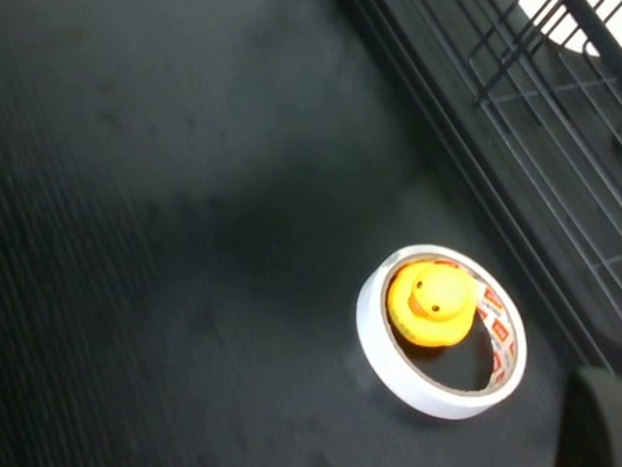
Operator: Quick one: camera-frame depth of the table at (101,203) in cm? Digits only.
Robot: 42
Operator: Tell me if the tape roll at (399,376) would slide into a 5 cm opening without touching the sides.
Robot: no
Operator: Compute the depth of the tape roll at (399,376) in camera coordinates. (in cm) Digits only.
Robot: 43
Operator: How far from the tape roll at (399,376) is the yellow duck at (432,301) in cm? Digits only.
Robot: 4
